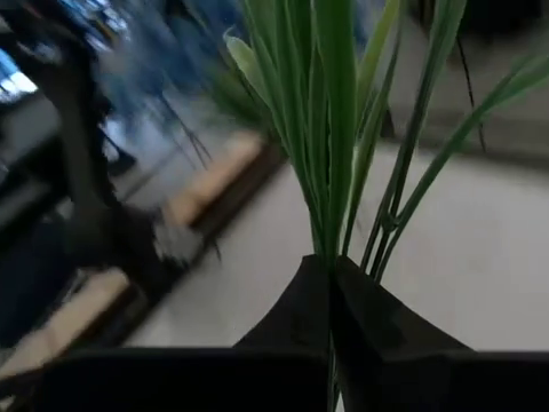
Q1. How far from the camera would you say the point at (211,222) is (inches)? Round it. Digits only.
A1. 24

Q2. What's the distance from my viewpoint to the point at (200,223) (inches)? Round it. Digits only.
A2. 24

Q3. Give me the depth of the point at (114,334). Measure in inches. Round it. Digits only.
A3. 21

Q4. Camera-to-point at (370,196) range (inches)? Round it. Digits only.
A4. 20

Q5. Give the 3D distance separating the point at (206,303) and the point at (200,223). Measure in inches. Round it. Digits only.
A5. 6

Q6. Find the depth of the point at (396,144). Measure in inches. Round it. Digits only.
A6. 22

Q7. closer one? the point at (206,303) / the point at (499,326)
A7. point at (499,326)

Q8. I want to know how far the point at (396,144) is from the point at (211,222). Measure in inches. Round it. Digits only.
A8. 12

